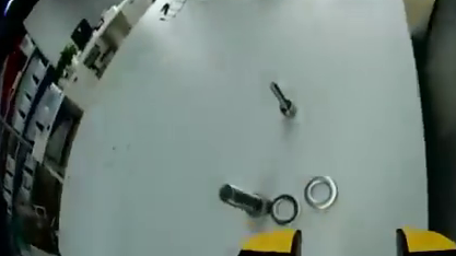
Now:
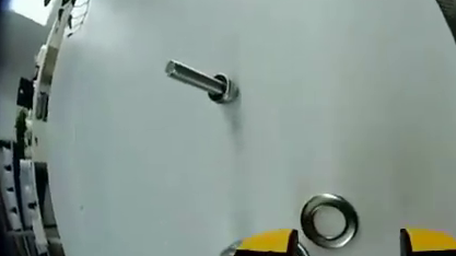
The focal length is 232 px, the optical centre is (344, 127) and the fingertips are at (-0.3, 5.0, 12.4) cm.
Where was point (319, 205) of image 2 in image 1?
[318, 182]
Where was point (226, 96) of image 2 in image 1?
[288, 112]
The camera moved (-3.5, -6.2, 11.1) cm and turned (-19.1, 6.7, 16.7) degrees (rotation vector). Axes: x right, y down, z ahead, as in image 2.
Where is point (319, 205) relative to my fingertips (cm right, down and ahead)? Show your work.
Match in image 1: (318, 182)
Lens distortion: small
Corrected for the turn = (318, 182) rotated by (19.1, -6.7, -16.7) degrees = (297, 114)
Shift in y = 114 - 205 = -91 px
Pixels from centre = 114 - 127 = -13 px
Depth = (focal length × move down - pixels from centre × move ahead) / shift = (232 × (-6.2) - (-13) × 11.1) / (-91) = (-1438.4 - (-144.3)) / (-91) = -1294.1 / (-91) = 14.2 cm
Right of the camera ≈ -1.6 cm
Down from the camera ≈ 5.0 cm
Offset = (right, down, depth) - fingertips = (-1.6, 5.0, 14.2) - (-0.3, 5.0, 12.4) = (-1.3, 0.0, 1.8) cm
Between the fingers? no
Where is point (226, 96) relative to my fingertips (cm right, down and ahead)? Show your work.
Match in image 1: (288, 112)
Lens distortion: large, but it mostly cancels out here
Corrected for the turn = (288, 112) rotated by (19.1, -6.7, -16.7) degrees = (239, 52)
Shift in y = 52 - 96 = -44 px
Pixels from centre = 52 - 127 = -75 px
Depth = (focal length × move down - pixels from centre × move ahead) / shift = (232 × (-6.2) - (-75) × 11.1) / (-44) = (-1438.4 - (-832.5)) / (-44) = -605.9 / (-44) = 13.8 cm
Right of the camera ≈ -7.8 cm
Down from the camera ≈ -2.0 cm
Offset = (right, down, depth) - fingertips = (-7.8, -2.0, 13.8) - (-0.3, 5.0, 12.4) = (-7.5, -7.0, 1.4) cm
Between the fingers? no
